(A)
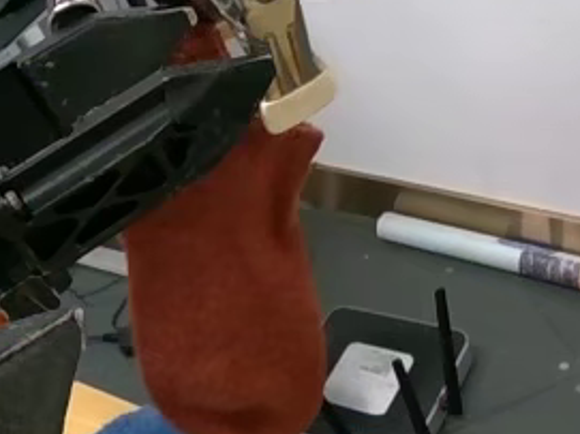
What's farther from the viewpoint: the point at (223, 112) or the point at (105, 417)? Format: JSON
{"value": "point at (105, 417)"}
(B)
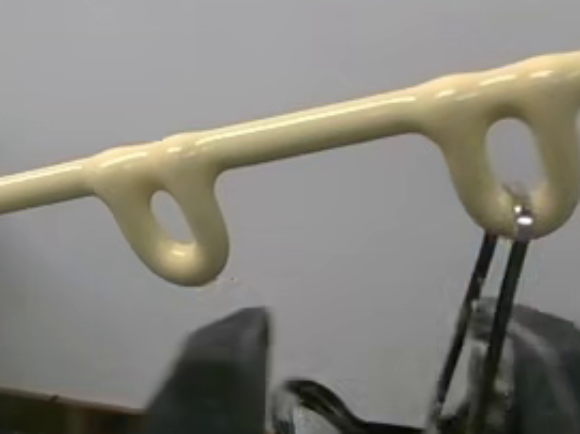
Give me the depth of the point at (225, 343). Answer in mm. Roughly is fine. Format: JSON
{"value_mm": 90}
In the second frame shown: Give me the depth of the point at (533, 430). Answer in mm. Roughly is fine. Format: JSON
{"value_mm": 83}
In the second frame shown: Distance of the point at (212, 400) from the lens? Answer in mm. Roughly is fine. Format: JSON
{"value_mm": 79}
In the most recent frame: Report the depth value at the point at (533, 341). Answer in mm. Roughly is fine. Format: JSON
{"value_mm": 89}
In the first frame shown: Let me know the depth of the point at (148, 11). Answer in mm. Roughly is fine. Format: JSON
{"value_mm": 215}
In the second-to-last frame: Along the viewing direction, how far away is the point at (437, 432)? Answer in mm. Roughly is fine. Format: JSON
{"value_mm": 1123}
